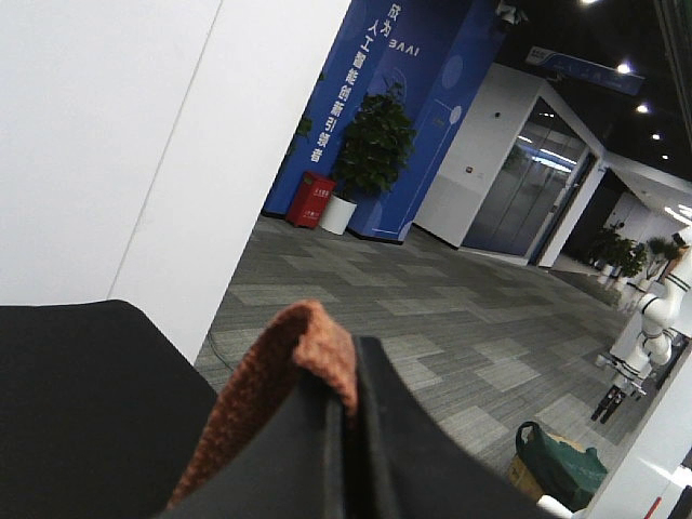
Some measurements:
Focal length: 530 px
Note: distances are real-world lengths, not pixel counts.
how far apart pixel x=566, y=49 and pixel x=349, y=28 2.90 m
Estimate depth: pixel x=519, y=264. 7.73 m
Depth to pixel x=548, y=483, please. 2.26 m
How far away from the viewer does pixel x=550, y=264 sit? 7.42 m
Which is nearer in depth, pixel x=349, y=28 or pixel x=566, y=49? pixel x=349, y=28
Need depth of pixel x=437, y=45 from the camera. 5.32 m
So how far away from us is pixel x=623, y=194 in this picture? 7.03 m
